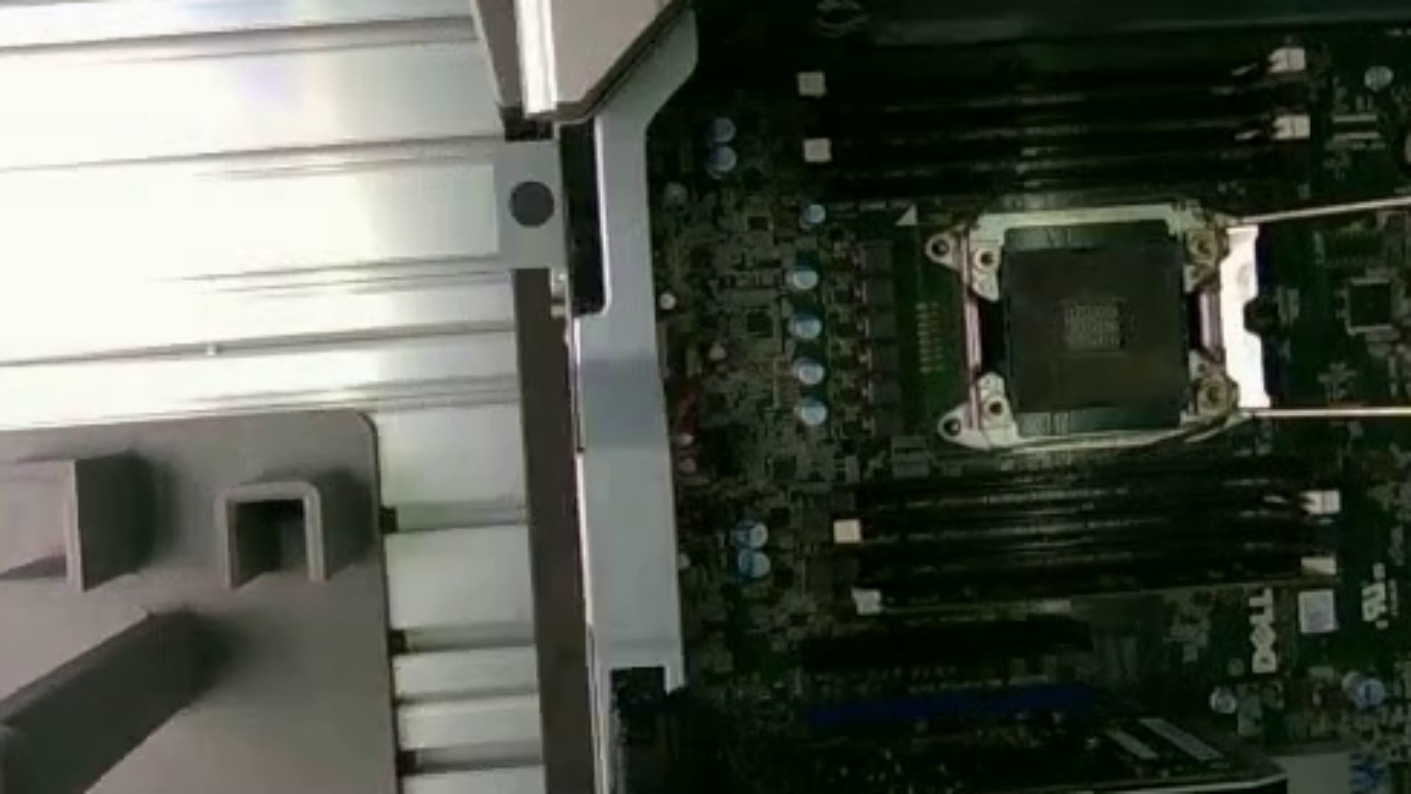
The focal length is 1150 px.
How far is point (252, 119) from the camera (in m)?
0.371
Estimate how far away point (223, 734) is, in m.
0.364
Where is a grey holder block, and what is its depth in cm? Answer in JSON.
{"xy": [105, 524], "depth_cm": 34.1}
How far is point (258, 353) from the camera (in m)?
0.371
